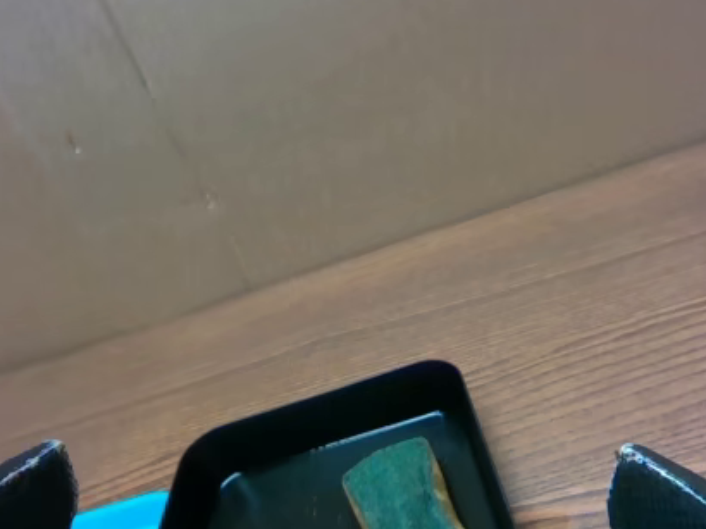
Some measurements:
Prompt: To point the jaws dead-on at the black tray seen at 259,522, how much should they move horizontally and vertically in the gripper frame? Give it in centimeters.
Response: Left: 5.0 centimeters / down: 21.2 centimeters

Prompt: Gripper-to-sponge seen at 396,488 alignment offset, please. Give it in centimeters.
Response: Right: 2.8 centimeters / down: 14.8 centimeters

